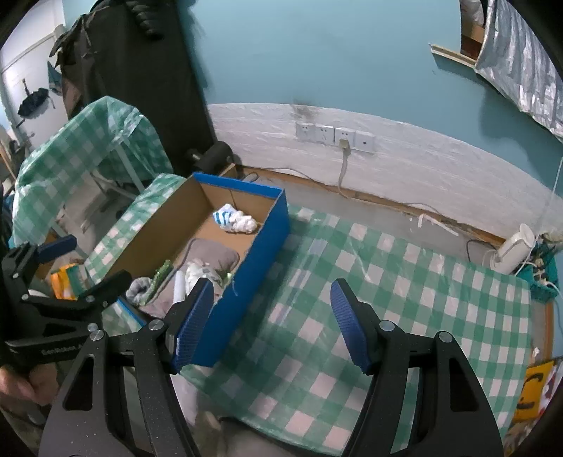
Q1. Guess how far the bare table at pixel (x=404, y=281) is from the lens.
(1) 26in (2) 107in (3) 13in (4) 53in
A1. (3)

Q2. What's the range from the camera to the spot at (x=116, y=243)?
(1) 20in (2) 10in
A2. (1)

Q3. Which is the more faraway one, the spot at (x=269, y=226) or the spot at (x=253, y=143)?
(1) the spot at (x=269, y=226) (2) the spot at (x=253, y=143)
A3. (2)

